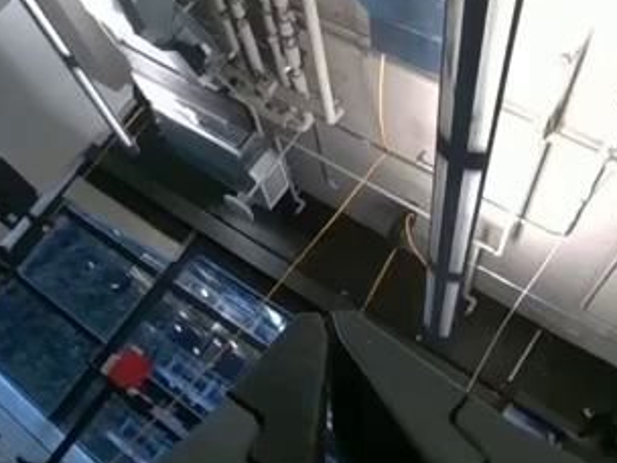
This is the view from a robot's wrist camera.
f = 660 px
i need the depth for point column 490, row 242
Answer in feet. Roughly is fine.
~12 feet
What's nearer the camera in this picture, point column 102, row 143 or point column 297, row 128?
point column 297, row 128
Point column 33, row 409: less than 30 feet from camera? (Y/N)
Y
